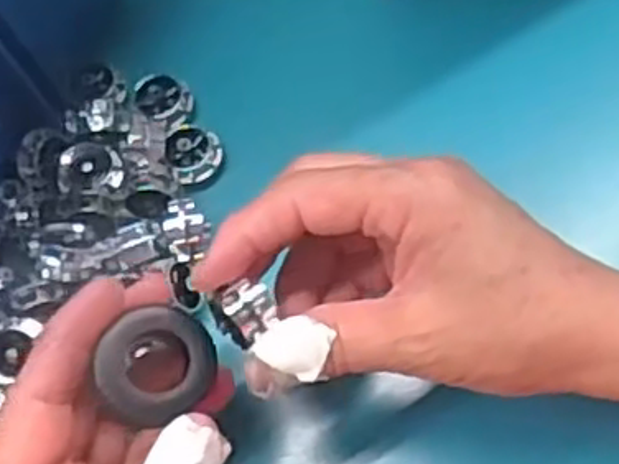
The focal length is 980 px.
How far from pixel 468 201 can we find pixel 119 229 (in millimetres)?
157

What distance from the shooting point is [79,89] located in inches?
17.46

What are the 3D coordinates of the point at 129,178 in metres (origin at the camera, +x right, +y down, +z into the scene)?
(-0.072, -0.022, 0.417)

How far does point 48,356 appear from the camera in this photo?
0.32m

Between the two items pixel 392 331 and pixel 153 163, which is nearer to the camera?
pixel 392 331

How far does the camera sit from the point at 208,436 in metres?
0.32

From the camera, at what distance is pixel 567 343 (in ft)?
0.97

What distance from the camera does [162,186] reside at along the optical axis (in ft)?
1.34

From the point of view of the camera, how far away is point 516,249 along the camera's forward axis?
0.973 ft

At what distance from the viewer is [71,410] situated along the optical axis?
32.1cm

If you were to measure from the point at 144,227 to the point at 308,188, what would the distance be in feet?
0.37

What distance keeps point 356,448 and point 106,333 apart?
116 millimetres

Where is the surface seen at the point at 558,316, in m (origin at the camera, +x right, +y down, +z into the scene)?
(0.077, 0.026, 0.296)

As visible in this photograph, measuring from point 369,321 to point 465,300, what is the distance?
31 millimetres

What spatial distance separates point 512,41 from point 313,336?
238mm

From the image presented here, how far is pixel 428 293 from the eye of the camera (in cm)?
29.9

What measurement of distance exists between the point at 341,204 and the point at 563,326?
0.08m

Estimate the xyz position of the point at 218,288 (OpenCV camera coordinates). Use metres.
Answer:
(-0.028, 0.018, 0.320)

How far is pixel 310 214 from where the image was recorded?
1.013 ft
